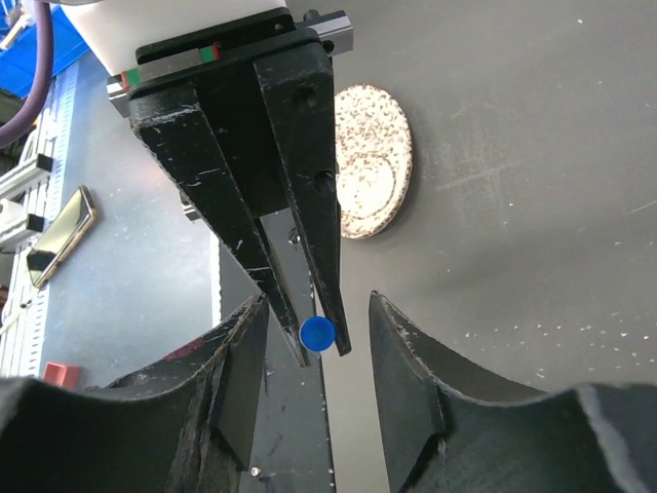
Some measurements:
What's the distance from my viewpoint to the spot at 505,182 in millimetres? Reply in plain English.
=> The spot at 505,182 appears at a camera distance of 333 mm.
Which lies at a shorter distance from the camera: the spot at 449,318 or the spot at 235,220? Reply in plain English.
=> Measured from the camera, the closer of the spot at 449,318 and the spot at 235,220 is the spot at 235,220.
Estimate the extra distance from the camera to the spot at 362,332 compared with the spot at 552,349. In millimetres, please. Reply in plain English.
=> The offset in depth of the spot at 362,332 relative to the spot at 552,349 is 73 mm.
